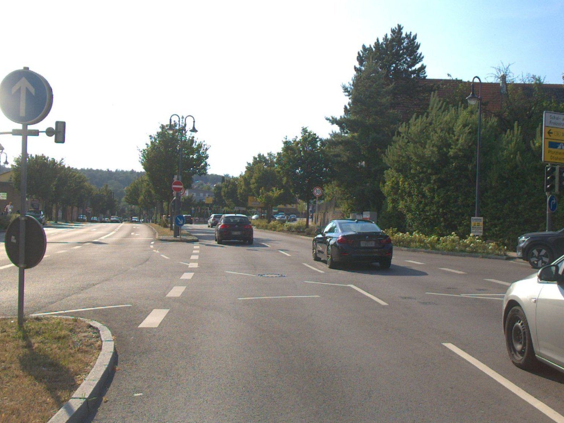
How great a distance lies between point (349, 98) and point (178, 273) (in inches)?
1173

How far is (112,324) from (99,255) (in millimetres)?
12689

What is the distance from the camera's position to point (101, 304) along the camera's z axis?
9.72 m

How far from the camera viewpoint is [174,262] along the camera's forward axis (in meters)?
18.2

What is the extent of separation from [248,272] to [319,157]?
24768 millimetres

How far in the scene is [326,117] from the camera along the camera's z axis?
42561mm

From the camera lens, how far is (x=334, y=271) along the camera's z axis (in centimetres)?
1613

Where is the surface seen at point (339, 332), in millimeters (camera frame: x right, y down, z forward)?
(739, 1501, 7717)

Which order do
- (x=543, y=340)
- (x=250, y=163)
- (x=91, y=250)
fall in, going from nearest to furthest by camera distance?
1. (x=543, y=340)
2. (x=91, y=250)
3. (x=250, y=163)

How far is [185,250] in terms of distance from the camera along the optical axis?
23.8m

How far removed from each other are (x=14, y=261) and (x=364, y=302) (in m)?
12.0

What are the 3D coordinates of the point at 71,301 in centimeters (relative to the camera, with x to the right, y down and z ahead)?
(-351, 144, 997)

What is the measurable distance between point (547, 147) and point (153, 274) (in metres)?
15.2

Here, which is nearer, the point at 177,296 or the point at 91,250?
the point at 177,296

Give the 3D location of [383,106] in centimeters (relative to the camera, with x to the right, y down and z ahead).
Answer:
(831, -816, 4820)

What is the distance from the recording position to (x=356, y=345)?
7014mm

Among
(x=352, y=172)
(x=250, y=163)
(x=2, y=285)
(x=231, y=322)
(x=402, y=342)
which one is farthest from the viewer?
(x=250, y=163)

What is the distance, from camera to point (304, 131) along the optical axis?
42.1m

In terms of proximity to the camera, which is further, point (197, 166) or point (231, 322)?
point (197, 166)

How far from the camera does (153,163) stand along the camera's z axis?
142ft

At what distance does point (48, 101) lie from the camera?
272 inches

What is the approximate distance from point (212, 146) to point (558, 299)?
40372mm

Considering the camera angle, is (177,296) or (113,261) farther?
(113,261)
